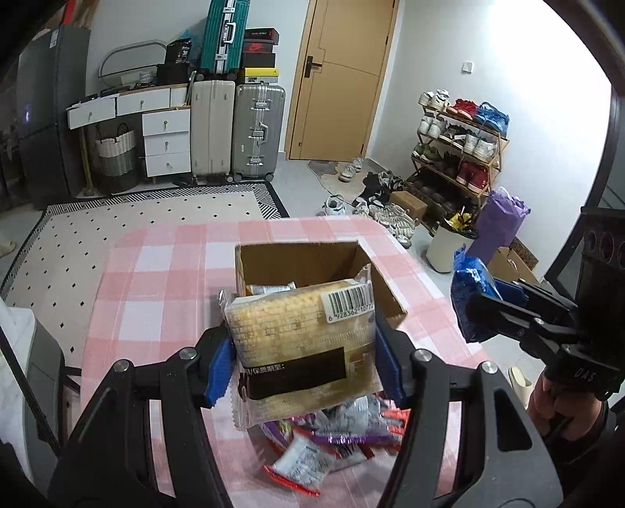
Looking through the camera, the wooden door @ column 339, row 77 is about 2.404m away.
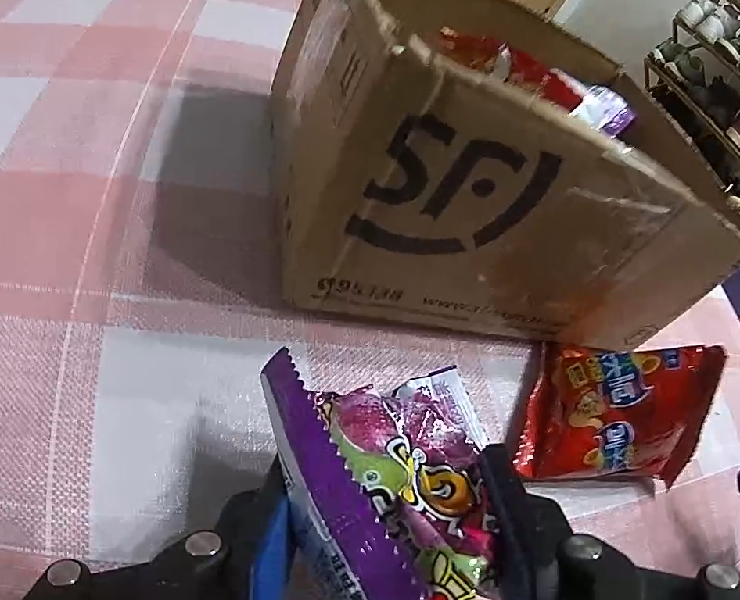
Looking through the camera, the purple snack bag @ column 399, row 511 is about 0.097m away.
